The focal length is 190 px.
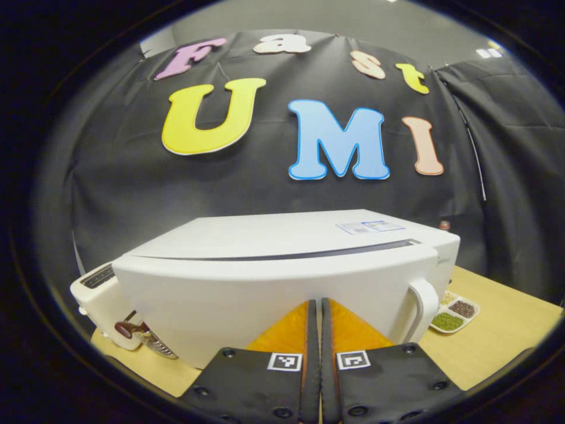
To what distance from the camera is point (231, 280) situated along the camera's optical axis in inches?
5.36

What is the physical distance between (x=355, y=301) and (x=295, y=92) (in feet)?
2.244

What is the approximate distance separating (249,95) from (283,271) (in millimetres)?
622

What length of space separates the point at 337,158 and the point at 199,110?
1.632ft

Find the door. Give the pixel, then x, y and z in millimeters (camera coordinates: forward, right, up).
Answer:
[219,294], at (138, -56, -77)

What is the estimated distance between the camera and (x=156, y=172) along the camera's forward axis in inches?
18.70

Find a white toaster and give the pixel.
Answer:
(92, 294)

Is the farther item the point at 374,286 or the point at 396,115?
the point at 396,115

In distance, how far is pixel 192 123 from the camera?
48.5 cm

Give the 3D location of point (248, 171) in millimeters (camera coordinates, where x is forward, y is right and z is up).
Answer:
(532, -103, 132)

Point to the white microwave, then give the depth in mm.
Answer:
(289, 235), 236 mm

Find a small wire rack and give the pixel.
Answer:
(145, 340)

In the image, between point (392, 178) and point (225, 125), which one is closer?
point (225, 125)

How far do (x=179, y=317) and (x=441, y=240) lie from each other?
0.312 m

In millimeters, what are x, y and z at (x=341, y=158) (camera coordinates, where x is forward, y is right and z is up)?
(562, 185, 199)

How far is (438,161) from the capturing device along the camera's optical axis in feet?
1.954

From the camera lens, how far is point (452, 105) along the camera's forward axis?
2.021ft

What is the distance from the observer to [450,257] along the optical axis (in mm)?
163

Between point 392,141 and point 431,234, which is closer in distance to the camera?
point 431,234

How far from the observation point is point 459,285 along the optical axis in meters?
0.337

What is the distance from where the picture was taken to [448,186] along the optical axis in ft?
1.943
